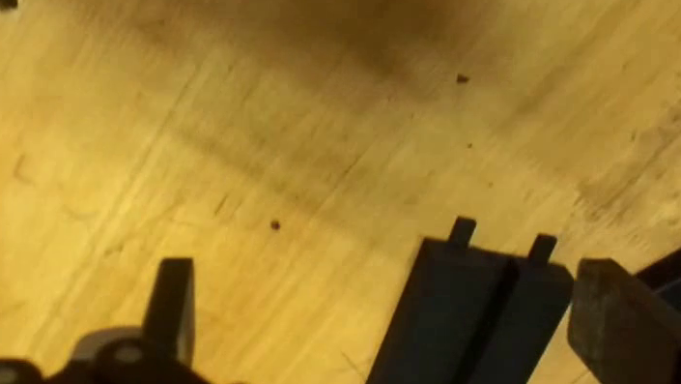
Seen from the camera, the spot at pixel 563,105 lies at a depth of 0.279 metres.
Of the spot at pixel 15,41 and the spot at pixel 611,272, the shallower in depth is the spot at pixel 611,272.
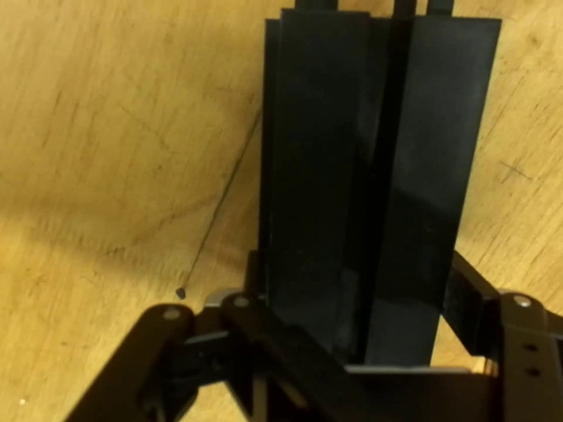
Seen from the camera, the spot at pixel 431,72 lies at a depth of 0.130 metres.
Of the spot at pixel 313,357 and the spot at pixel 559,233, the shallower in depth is the spot at pixel 313,357.
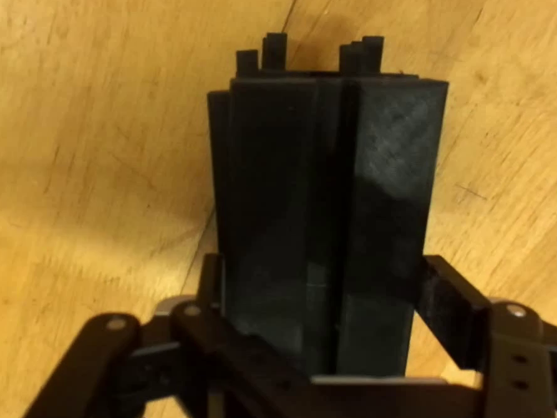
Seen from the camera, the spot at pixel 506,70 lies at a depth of 0.213 metres.
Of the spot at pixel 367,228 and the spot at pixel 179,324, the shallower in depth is the spot at pixel 179,324.
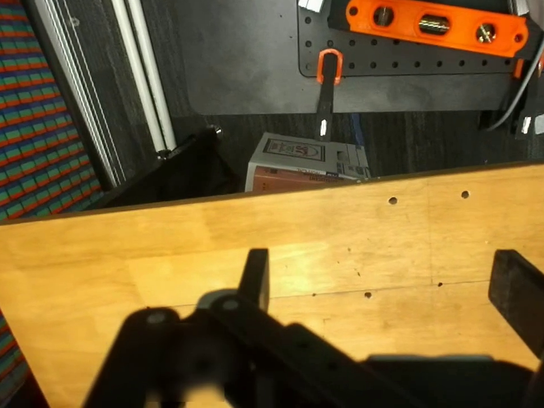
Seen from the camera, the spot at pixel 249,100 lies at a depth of 0.541 metres.
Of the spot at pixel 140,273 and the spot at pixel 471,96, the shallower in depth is the spot at pixel 471,96.
